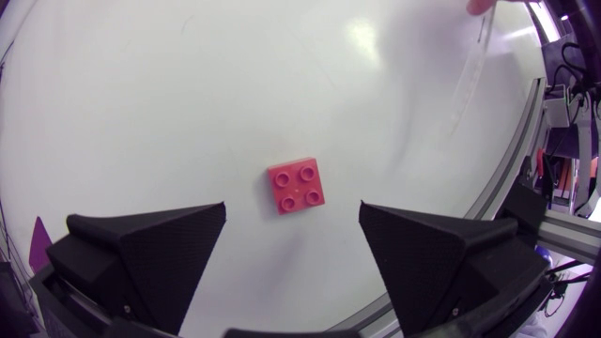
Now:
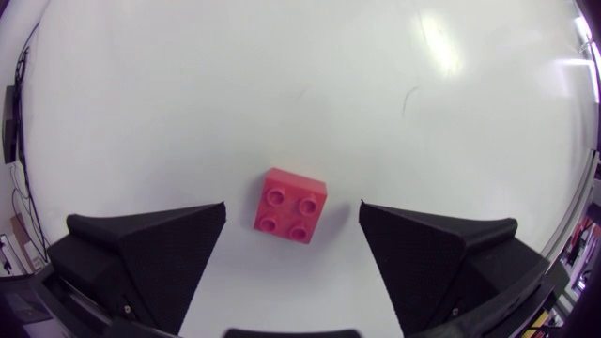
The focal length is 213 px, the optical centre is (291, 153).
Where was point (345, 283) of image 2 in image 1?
[157, 182]
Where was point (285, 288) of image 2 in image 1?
[121, 192]
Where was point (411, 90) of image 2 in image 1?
[188, 20]
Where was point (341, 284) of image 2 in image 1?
[155, 185]
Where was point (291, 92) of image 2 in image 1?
[124, 44]
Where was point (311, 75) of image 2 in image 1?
[134, 33]
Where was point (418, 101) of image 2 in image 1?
[193, 25]
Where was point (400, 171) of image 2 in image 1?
[179, 70]
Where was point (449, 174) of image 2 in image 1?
[226, 65]
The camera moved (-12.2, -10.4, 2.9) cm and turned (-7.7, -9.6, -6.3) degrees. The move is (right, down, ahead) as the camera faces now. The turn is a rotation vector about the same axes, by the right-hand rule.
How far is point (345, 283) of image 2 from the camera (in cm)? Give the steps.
In image 1: (157, 182)
Lens distortion: too large to triangulate
Depth by eye ≈ 13.3 cm
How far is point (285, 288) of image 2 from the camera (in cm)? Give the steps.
In image 1: (121, 192)
Lens distortion: too large to triangulate
Depth by eye ≈ 13.8 cm
